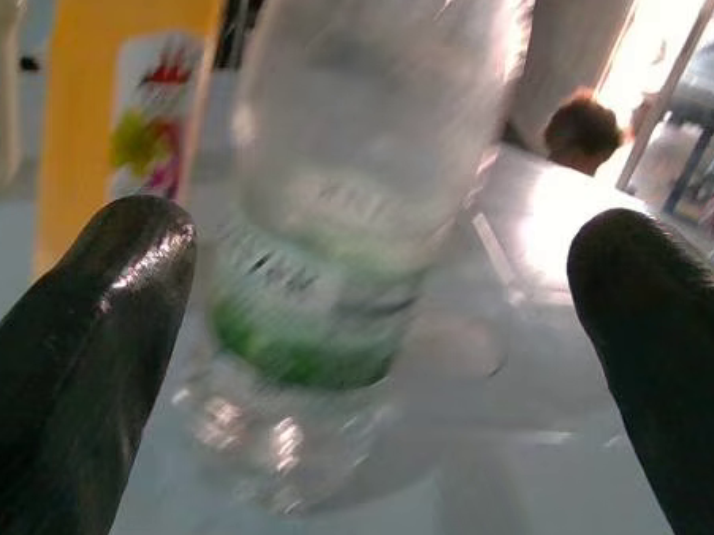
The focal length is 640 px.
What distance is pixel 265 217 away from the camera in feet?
0.465

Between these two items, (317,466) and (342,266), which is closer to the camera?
(342,266)

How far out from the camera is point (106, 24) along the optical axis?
18.3cm

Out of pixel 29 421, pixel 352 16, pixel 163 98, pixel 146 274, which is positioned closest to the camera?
pixel 29 421

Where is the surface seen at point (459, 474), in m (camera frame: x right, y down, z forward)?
(0.034, 0.069, 0.223)

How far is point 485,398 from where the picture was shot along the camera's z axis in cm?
26.5

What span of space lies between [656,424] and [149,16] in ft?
0.544

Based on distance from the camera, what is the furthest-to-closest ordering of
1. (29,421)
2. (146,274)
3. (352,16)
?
(352,16)
(146,274)
(29,421)

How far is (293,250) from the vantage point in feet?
0.459

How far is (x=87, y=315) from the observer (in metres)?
0.066

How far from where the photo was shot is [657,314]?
8.3 cm

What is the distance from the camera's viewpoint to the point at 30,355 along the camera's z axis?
6.0cm

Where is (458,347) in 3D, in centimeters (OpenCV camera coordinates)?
(4.5, 3.6, 29.3)

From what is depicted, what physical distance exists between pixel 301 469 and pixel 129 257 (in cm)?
11.0

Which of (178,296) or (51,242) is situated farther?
(51,242)

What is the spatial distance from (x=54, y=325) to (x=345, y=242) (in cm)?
7.9

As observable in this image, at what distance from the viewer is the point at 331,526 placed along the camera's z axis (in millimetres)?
190

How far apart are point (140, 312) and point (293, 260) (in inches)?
2.55

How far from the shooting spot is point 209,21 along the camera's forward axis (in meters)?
0.189

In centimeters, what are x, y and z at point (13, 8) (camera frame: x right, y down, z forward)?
(-14.2, -10.7, 25.2)

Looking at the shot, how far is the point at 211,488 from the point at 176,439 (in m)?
0.021

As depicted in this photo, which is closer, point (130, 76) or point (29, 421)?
point (29, 421)
